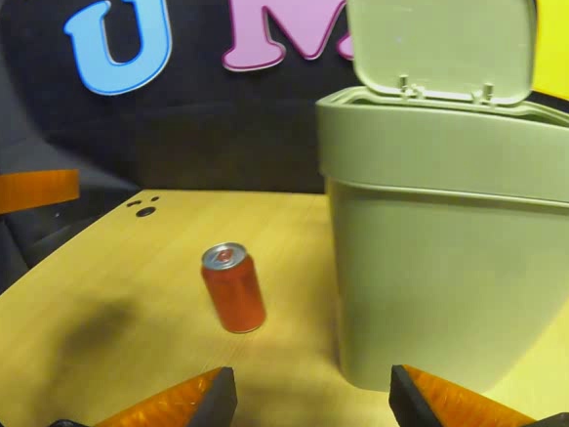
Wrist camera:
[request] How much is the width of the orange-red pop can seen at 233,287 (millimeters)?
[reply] 60 mm
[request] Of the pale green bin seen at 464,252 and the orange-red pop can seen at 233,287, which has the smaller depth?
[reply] the pale green bin
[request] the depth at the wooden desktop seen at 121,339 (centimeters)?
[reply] 37 cm
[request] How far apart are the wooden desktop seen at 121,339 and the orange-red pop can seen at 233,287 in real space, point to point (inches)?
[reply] 8 in
